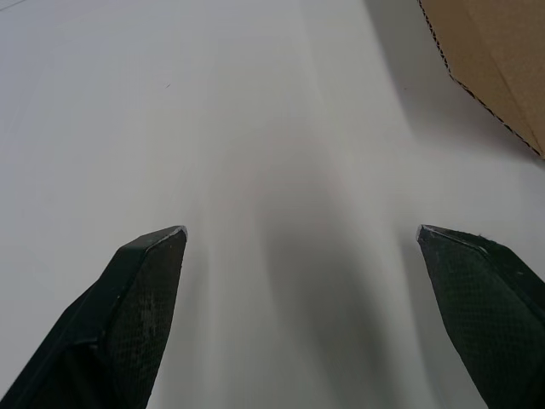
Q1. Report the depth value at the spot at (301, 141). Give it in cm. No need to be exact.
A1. around 14 cm

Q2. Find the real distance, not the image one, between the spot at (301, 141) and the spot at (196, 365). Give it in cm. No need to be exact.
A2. around 9 cm

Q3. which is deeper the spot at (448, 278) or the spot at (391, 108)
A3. the spot at (391, 108)

